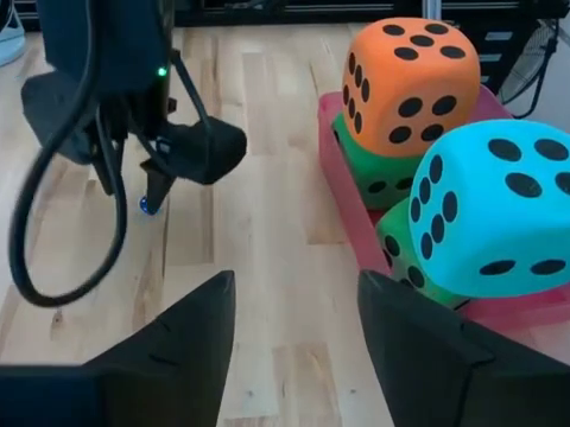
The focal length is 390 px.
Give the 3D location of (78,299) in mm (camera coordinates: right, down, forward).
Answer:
(-171, 71, 308)

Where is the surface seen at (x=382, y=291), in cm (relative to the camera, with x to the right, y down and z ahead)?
(2.3, 1.8, 9.2)

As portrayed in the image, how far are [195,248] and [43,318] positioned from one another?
0.442ft

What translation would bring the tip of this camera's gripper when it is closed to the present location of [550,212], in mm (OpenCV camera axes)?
(121, -20, 77)

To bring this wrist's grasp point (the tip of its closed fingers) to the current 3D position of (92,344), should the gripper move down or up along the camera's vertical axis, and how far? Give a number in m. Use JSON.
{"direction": "down", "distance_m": 0.082}

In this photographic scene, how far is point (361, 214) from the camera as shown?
311 mm

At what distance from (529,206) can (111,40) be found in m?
0.223

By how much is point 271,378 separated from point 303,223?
0.485 feet

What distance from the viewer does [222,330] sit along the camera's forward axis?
83 millimetres

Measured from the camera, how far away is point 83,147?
247 mm

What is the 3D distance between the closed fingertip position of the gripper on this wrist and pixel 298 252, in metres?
0.244

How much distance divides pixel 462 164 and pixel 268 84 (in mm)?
357

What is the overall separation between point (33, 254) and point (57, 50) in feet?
0.704

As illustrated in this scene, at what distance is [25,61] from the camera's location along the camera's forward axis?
52.0 centimetres

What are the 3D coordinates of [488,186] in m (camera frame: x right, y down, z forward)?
(0.101, -0.013, 0.196)

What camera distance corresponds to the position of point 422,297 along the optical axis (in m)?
0.088

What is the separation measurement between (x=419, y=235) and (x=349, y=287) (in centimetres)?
10.1

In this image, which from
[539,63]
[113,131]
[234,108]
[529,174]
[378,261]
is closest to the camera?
[529,174]

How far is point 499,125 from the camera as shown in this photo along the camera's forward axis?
0.225m

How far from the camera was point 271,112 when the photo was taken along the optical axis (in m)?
0.479

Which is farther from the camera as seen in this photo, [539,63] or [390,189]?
[539,63]

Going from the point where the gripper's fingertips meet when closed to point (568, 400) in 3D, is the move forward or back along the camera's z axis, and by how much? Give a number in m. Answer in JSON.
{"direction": "back", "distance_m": 0.066}

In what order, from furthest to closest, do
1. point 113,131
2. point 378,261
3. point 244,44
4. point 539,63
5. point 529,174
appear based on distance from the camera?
point 539,63 > point 244,44 > point 378,261 > point 113,131 > point 529,174

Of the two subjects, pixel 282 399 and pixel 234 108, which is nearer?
pixel 282 399

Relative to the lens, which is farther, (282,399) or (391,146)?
(391,146)

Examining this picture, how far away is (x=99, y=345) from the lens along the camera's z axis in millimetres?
288

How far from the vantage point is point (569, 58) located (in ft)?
7.140
